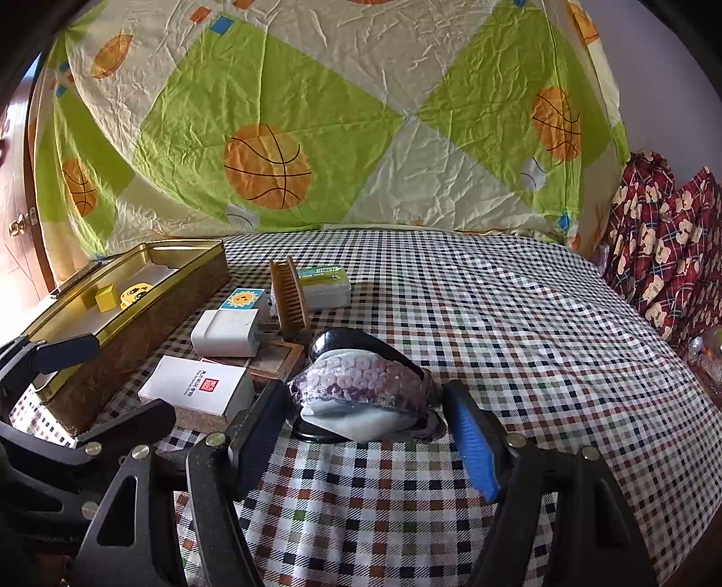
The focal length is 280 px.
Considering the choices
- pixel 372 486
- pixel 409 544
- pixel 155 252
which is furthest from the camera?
pixel 155 252

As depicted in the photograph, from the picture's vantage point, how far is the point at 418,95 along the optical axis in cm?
34.1

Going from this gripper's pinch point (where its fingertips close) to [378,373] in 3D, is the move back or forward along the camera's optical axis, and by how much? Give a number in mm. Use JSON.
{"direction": "back", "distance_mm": 37}

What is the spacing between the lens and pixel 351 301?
0.28 meters

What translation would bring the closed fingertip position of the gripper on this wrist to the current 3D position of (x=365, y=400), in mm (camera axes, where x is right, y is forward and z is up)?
(-1, -44, 8)

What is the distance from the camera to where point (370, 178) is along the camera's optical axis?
16.56 inches

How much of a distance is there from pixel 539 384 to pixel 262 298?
9.54 inches

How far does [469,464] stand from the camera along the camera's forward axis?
78mm

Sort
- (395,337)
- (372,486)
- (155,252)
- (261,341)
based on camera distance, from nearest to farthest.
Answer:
1. (372,486)
2. (261,341)
3. (395,337)
4. (155,252)

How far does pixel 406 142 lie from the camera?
387 millimetres

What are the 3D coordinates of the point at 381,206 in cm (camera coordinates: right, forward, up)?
(2.9, 45.2, 17.9)

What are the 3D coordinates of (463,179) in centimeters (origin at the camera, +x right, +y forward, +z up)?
(17.2, 41.9, 22.8)

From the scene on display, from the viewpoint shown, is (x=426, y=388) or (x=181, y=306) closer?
(x=426, y=388)

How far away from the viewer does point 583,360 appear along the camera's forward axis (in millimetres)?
197

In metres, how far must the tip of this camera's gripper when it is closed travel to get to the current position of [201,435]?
0.11

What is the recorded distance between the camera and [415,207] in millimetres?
454

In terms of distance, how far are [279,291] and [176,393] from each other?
0.12m

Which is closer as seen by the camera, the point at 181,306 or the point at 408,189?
the point at 181,306

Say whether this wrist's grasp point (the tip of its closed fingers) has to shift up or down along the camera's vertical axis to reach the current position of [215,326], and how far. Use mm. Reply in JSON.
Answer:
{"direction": "up", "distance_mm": 26}

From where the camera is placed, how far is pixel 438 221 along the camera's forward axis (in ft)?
1.53

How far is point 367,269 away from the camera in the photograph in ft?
1.14

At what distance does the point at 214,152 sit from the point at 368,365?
1.553 feet

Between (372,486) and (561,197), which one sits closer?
(372,486)

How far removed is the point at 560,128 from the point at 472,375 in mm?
517

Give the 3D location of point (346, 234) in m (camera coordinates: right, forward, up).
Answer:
(-0.030, 0.469, 0.133)

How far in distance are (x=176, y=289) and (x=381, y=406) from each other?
0.812 ft

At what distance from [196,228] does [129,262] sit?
0.18 m
